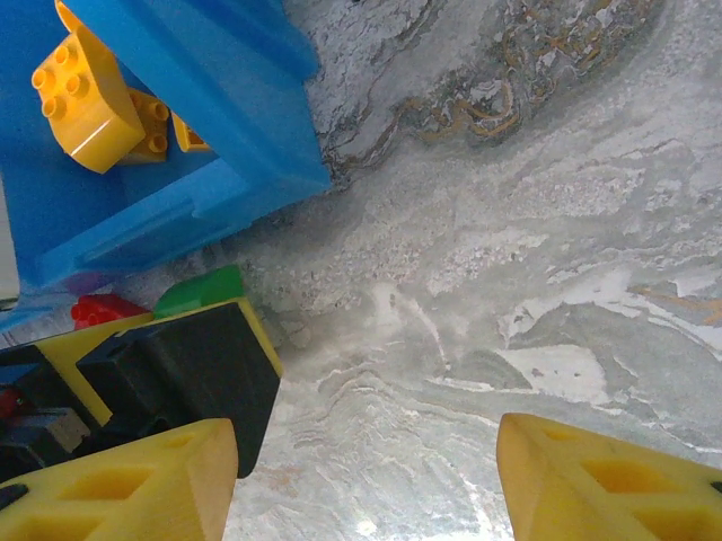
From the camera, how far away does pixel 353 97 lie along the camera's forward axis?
18.9 centimetres

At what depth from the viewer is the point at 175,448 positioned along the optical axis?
7.6 cm

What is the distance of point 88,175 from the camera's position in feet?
0.766

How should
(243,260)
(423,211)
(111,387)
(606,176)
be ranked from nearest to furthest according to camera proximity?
1. (111,387)
2. (606,176)
3. (423,211)
4. (243,260)

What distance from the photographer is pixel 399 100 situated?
0.179 m

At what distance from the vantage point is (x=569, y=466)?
68mm

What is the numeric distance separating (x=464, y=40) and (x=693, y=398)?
147mm

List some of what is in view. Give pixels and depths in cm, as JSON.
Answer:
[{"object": "table", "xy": [507, 224], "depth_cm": 16.1}]

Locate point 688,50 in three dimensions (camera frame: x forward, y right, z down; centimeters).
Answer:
(13.6, 10.2, -6.9)

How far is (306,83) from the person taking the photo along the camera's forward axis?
19.9 cm

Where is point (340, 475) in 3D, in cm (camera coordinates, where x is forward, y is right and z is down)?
(19.4, -1.0, 9.0)

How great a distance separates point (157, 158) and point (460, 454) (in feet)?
0.673

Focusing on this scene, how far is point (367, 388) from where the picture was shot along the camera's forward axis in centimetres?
18.7

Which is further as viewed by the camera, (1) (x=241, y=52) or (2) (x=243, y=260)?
(2) (x=243, y=260)

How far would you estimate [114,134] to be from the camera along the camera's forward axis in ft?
0.634

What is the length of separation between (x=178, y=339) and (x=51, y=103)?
0.141 m

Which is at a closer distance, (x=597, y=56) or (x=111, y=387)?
(x=111, y=387)

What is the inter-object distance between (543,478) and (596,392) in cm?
9.2
